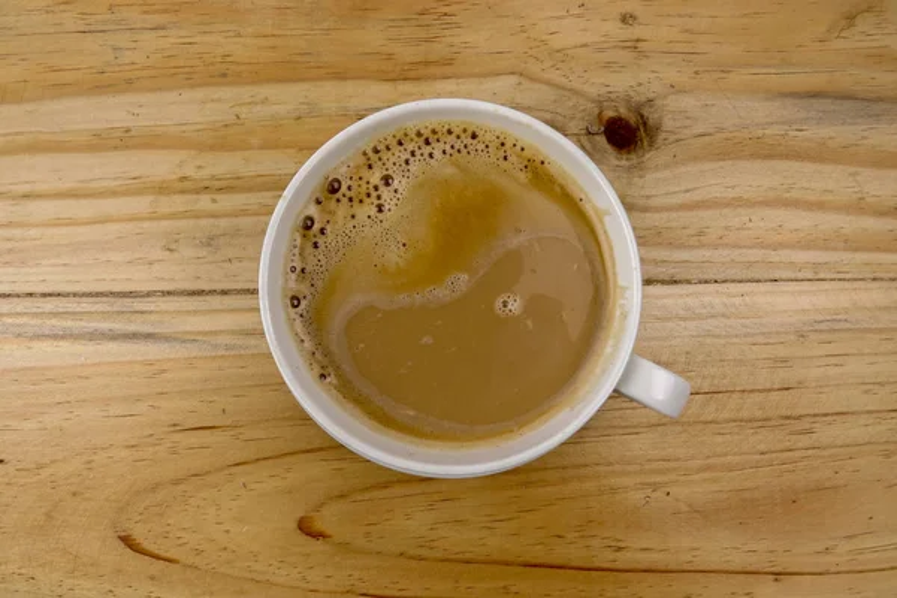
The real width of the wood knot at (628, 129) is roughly 1.4 cm.
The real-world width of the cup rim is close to 9.4 cm.
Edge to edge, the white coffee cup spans 9.4 cm.
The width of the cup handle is 1.0 cm.
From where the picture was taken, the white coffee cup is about 31.0 cm away.
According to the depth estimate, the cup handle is 29.9 cm from the camera.
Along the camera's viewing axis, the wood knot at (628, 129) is 34.1 cm out.
